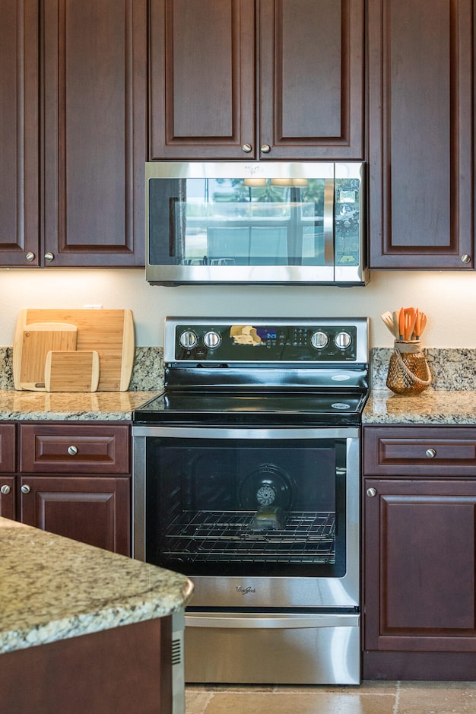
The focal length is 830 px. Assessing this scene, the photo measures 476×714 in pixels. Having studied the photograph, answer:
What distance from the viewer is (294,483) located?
8.63 feet

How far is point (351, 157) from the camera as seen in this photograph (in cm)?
287

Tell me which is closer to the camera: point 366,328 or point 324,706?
point 324,706

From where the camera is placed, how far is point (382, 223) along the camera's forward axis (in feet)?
9.46

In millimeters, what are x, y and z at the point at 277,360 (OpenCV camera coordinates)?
(147, 11, 3119)

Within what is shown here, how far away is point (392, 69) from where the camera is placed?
112 inches

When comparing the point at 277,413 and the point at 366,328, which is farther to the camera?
the point at 366,328

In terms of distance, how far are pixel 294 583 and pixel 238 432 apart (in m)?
0.52

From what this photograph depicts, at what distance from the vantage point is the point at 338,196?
2.83 meters

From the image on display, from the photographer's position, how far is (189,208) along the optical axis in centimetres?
287

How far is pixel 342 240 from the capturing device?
2.83 metres

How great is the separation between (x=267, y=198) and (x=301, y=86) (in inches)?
16.2

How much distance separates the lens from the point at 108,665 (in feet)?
3.32

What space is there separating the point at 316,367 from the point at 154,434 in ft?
2.48

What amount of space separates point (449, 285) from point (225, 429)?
116 centimetres

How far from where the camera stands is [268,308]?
3268 mm

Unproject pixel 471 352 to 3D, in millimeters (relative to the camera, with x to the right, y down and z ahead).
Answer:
(894, -17, 3183)

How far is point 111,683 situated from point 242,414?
5.31 feet

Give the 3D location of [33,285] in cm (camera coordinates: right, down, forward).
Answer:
(-83, -29, 335)

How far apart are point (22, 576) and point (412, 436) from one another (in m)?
1.75
